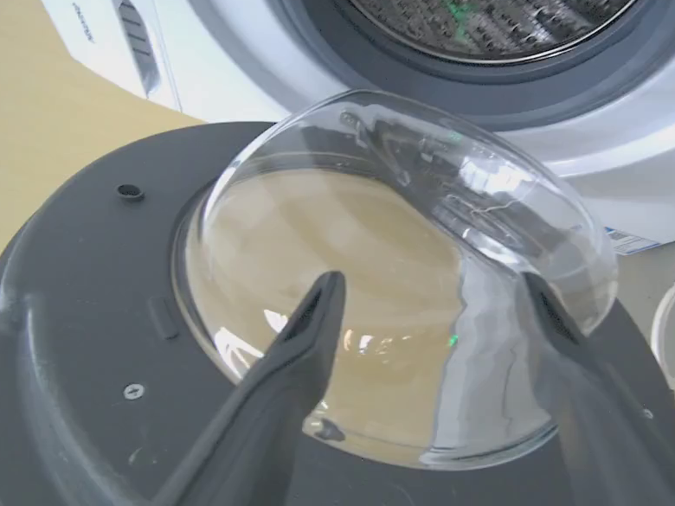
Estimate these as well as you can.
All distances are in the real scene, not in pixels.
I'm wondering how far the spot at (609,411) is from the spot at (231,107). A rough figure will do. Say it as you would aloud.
fifty-two centimetres
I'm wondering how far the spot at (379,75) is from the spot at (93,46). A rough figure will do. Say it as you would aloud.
thirty-two centimetres
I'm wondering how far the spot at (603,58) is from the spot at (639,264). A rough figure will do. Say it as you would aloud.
forty-three centimetres
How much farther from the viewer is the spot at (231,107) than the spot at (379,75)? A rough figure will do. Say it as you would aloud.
eight centimetres
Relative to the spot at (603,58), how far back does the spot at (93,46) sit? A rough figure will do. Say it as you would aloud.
eighteen centimetres
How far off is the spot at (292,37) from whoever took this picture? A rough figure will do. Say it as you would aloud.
forty-one centimetres
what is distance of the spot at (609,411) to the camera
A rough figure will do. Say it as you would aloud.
six centimetres
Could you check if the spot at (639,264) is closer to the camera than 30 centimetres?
no
